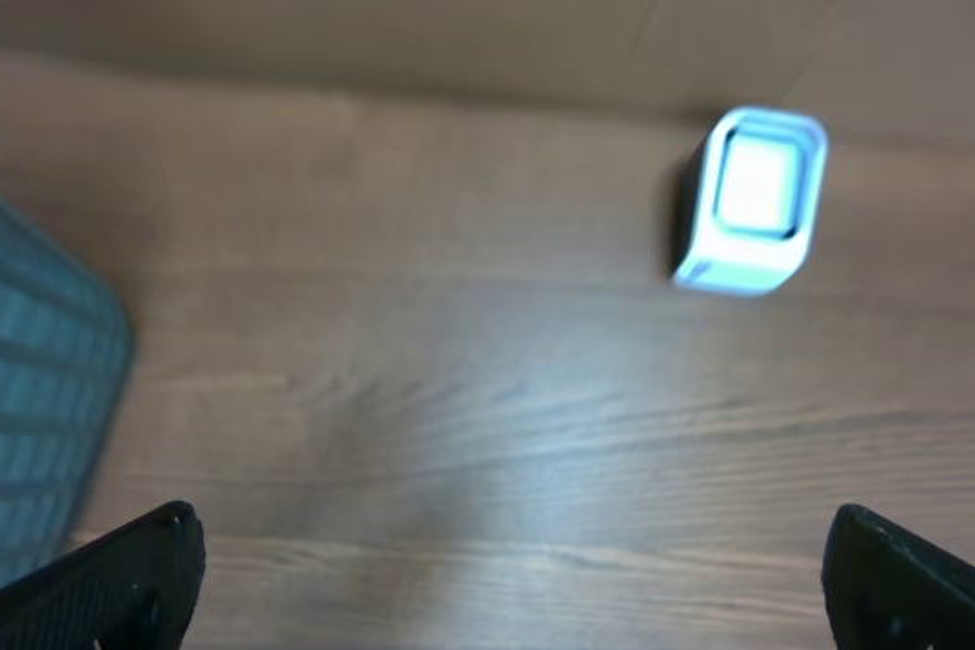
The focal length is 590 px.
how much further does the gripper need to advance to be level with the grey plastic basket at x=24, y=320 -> 20.9 cm
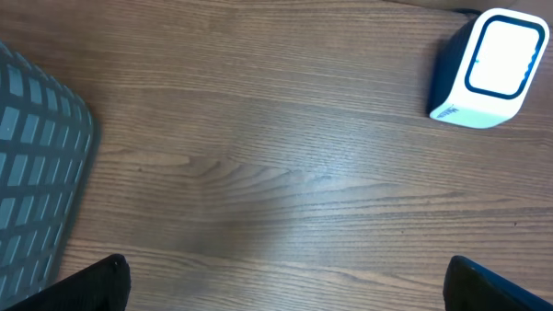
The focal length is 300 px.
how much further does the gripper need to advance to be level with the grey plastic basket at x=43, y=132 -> 18.5 cm
